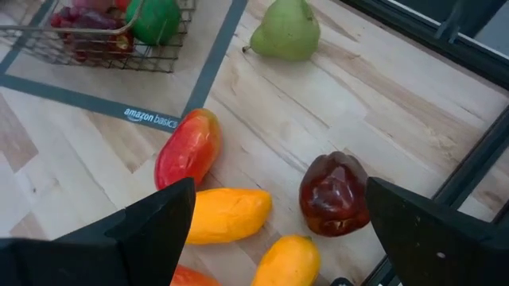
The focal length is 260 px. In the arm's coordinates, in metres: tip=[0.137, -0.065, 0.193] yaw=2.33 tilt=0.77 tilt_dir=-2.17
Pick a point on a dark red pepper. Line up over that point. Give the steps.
Dark red pepper: pixel (332, 185)
Going straight down, the gripper lands at: (301, 227)
Error right in the picture ≈ 0.033 m
Error up in the picture ≈ 0.032 m
Picture right, in the arm's axes = (cos(yaw), sin(yaw)) = (cos(2.33), sin(2.33)) = (-0.688, 0.725)
Picture up, in the arm's axes = (-sin(yaw), cos(yaw)) = (-0.725, -0.688)
Move = error right × picture right + error up × picture up = 0.033 × (-0.688, 0.725) + 0.032 × (-0.725, -0.688) = (-0.046, 0.002) m
Target = tip + move = (0.137, -0.065) + (-0.046, 0.002) = (0.091, -0.063) m
Distance to move = √((-0.046)² + 0.002²) = 0.046 m
Lined up already (within 0.02 m)? 0.046 ≥ 0.02, so no
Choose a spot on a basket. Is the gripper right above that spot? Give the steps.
Basket: pixel (87, 47)
Going straight down, the gripper lands at: (301, 227)
Error right in the picture ≈ -0.304 m
Error up in the picture ≈ 0.259 m
Picture right, in the arm's axes = (cos(yaw), sin(yaw)) = (cos(2.33), sin(2.33)) = (-0.688, 0.725)
Picture up, in the arm's axes = (-sin(yaw), cos(yaw)) = (-0.725, -0.688)
Move = error right × picture right + error up × picture up = -0.304 × (-0.688, 0.725) + 0.259 × (-0.725, -0.688) = (0.021, -0.399) m
Target = tip + move = (0.137, -0.065) + (0.021, -0.399) = (0.158, -0.464) m
Distance to move = √(0.021² + (-0.399)²) = 0.400 m
Lined up (within 0.02 m)? 0.400 ≥ 0.02, so no
